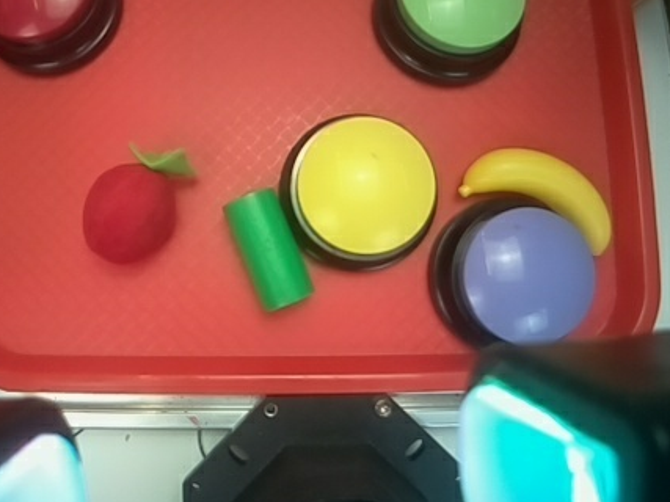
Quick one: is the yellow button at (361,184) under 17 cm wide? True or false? True.
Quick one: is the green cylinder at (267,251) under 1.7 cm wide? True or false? False.
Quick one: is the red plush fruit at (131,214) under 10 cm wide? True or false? True.
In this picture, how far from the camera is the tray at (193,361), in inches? 10.9 in.
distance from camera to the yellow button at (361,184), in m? 0.257 m.
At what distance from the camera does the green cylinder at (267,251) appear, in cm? 26.5 cm.
